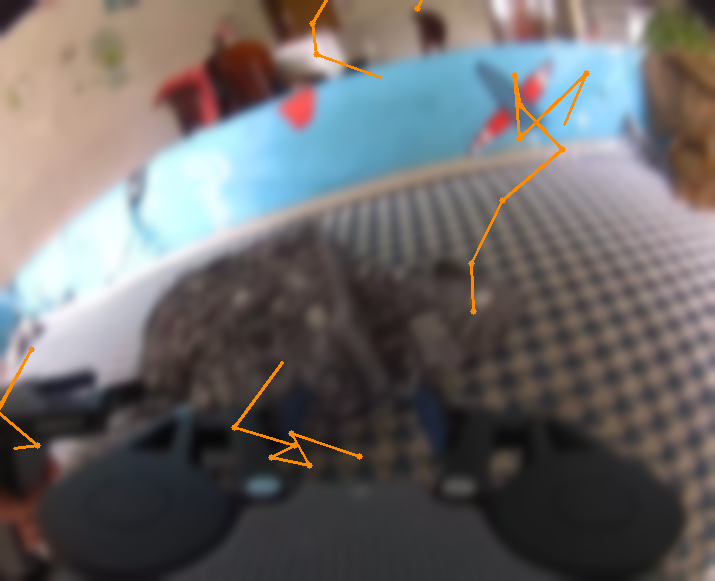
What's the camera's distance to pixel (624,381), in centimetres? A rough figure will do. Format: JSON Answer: {"result_cm": 17}
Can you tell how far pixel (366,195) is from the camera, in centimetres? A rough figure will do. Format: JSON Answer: {"result_cm": 43}
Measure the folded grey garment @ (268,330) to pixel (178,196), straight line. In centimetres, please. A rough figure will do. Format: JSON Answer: {"result_cm": 38}
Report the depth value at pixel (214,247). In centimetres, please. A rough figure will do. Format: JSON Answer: {"result_cm": 48}
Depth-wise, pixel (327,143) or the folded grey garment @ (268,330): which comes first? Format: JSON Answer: {"result": "folded grey garment @ (268,330)"}
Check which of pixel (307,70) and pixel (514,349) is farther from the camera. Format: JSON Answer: {"result": "pixel (307,70)"}
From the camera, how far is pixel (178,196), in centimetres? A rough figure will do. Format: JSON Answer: {"result_cm": 47}
